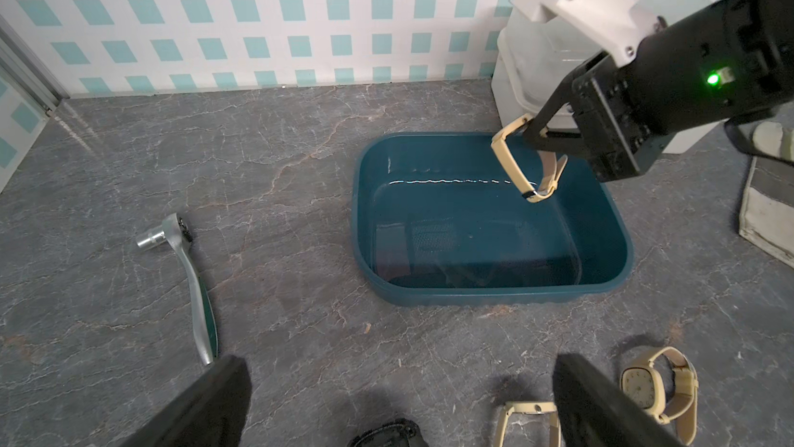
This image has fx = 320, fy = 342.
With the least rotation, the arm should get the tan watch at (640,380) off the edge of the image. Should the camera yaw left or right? left
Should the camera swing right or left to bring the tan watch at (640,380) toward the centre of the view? right
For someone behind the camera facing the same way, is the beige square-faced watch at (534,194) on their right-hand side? yes
